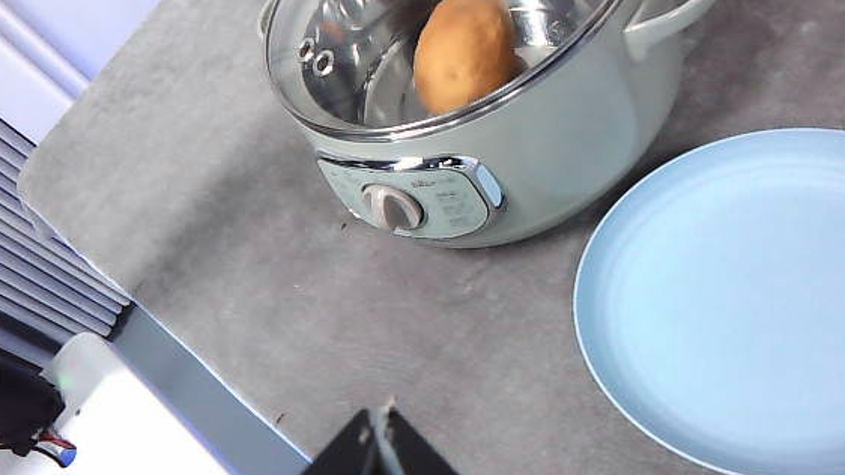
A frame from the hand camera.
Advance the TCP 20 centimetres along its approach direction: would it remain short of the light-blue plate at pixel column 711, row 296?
Yes

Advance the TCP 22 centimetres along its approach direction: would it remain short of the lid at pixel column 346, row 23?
Yes

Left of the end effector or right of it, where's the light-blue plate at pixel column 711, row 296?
Right

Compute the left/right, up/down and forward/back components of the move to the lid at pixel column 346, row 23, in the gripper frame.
Left by 21 millimetres; up by 78 millimetres; forward by 401 millimetres

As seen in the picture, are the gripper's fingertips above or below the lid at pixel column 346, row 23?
Below

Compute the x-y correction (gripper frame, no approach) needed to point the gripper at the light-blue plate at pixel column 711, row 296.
Right by 186 millimetres; down by 65 millimetres

